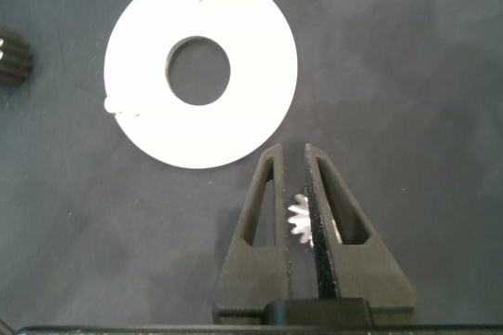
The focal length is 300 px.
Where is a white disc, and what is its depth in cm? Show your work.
Location: (260, 101)
Opposite edges: (104, 84), (295, 84)
Apparent span = 295 − 104 = 191 px
True span ≈ 14.0 cm
Distance = focal length × true span / apparent span = 300 × 14.0 / 191 = 22.0 cm
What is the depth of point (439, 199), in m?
0.211
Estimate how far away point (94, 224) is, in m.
0.235
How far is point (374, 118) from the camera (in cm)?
21.2
